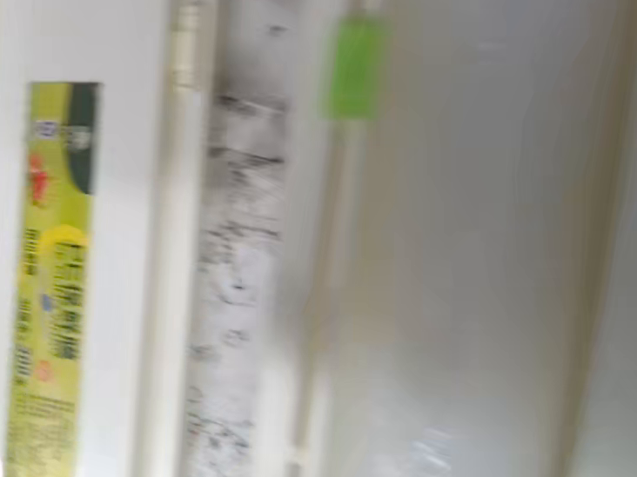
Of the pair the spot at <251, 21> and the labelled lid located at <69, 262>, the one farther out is the spot at <251, 21>.
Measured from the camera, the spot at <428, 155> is 165mm away.
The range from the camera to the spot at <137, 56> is 207mm.
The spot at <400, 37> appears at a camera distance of 166mm.
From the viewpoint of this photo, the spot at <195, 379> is 235mm away.
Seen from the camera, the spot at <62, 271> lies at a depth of 202mm.
